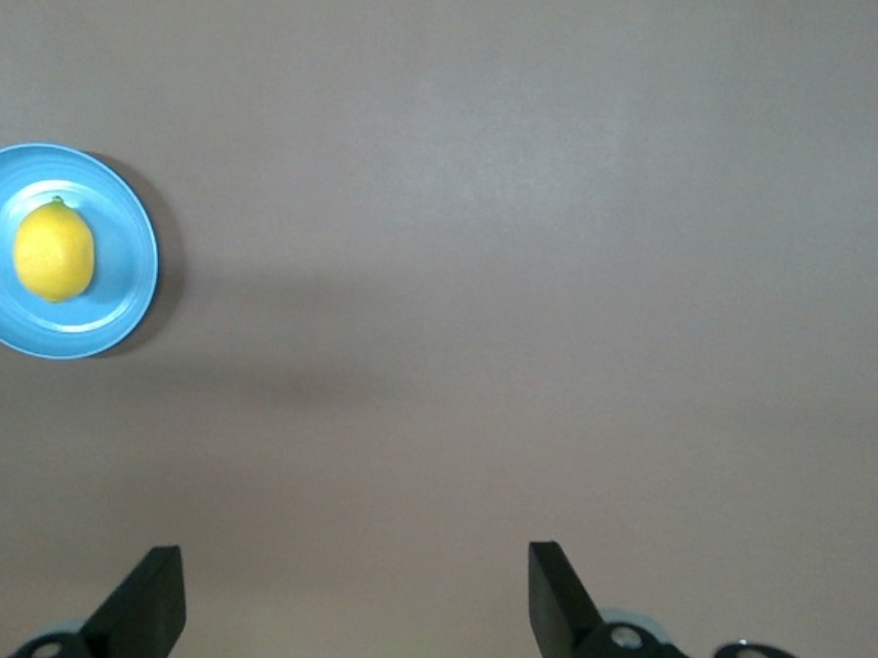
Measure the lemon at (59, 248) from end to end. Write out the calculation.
Real size ≈ 7.3 cm
Endpoints: (24, 285), (85, 223)
Size in pixels = √((85 − 24)² + (285 − 223)²) = 87 px
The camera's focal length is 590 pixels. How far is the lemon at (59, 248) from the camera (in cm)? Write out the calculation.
Distance = focal length × real size / size in pixels = 590 × 7.3 / 87 = 49.5 cm
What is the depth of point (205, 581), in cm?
63.3
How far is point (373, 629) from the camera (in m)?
0.646
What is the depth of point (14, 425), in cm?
59.6
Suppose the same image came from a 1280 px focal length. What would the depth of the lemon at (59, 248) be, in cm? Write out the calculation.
Distance = focal length × real size / size in pixels = 1280 × 7.3 / 87 = 107.4 cm
